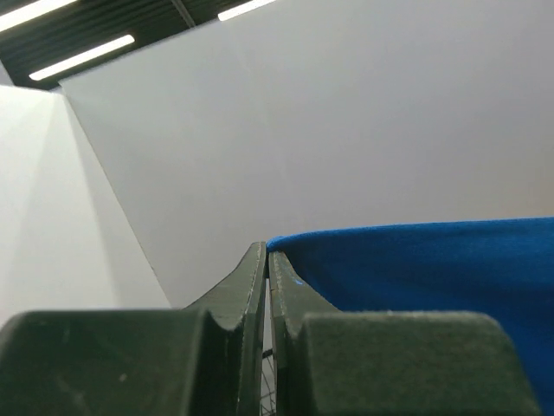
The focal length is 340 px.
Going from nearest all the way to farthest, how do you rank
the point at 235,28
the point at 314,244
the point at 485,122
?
the point at 314,244 → the point at 235,28 → the point at 485,122

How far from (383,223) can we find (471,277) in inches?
28.16

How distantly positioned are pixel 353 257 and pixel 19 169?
2.203ft

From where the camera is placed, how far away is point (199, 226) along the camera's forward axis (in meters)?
0.83

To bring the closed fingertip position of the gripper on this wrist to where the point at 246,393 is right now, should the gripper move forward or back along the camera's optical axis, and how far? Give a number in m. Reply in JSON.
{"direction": "back", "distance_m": 0.085}

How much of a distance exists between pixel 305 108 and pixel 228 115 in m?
0.18

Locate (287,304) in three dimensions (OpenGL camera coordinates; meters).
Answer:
(0.004, -0.023, -0.082)

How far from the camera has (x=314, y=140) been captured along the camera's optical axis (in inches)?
31.02

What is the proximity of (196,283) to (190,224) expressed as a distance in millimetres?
154

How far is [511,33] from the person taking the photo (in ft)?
2.44

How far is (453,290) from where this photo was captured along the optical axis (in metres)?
0.15

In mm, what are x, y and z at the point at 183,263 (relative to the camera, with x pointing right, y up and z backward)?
(-218, -129, -848)

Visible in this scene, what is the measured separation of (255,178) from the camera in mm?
805

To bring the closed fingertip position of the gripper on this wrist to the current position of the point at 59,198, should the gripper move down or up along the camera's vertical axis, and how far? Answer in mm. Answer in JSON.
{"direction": "up", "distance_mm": 44}

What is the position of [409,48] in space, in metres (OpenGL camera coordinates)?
(0.309, 0.360, -0.748)

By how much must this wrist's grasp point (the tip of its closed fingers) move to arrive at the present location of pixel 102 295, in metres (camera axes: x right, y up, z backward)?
(-0.336, -0.151, -0.529)

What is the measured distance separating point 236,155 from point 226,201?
0.11 meters

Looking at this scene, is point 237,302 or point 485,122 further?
point 485,122

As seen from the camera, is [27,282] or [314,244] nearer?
[314,244]

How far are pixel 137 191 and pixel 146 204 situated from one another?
0.129 feet

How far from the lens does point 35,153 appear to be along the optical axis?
64.3cm

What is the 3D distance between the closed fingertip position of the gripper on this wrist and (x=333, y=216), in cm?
69.8

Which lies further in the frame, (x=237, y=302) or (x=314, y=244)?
(x=314, y=244)

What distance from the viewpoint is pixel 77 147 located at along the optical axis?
29.87 inches

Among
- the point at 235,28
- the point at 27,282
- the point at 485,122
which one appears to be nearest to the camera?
the point at 27,282

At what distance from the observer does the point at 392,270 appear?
0.15m

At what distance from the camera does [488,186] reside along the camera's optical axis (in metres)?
0.82
